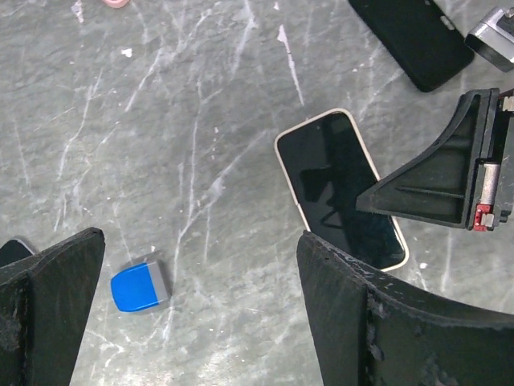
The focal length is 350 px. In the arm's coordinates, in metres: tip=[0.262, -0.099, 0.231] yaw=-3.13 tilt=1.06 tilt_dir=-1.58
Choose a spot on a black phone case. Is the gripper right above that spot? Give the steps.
Black phone case: at (418, 35)
Spot straight below the gripper: (201, 248)
Error right in the image ≈ 0.245 m
Error up in the image ≈ 0.243 m
Image right, in the arm's axes = (cos(yaw), sin(yaw)) = (cos(-3.13), sin(-3.13)) = (-1.000, -0.012)
Image up, in the arm's axes = (-sin(yaw), cos(yaw)) = (0.012, -1.000)
Move = error right × image right + error up × image up = 0.245 × (-1.000, -0.012) + 0.243 × (0.012, -1.000) = (-0.242, -0.246) m
Target = tip + move = (0.262, -0.099) + (-0.242, -0.246) = (0.020, -0.345) m
Length of the move = √((-0.242)² + (-0.246)²) = 0.345 m
Lined up (within 0.02 m)? 0.345 ≥ 0.02, so no
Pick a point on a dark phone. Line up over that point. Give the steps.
Dark phone: at (331, 173)
Spot straight below the gripper: (201, 248)
Error right in the image ≈ 0.136 m
Error up in the image ≈ 0.080 m
Image right, in the arm's axes = (cos(yaw), sin(yaw)) = (cos(-3.13), sin(-3.13)) = (-1.000, -0.012)
Image up, in the arm's axes = (-sin(yaw), cos(yaw)) = (0.012, -1.000)
Move = error right × image right + error up × image up = 0.136 × (-1.000, -0.012) + 0.080 × (0.012, -1.000) = (-0.135, -0.082) m
Target = tip + move = (0.262, -0.099) + (-0.135, -0.082) = (0.127, -0.181) m
Length of the move = √((-0.135)² + (-0.082)²) = 0.158 m
Lined up to begin with (within 0.02 m)? 0.158 ≥ 0.02, so no
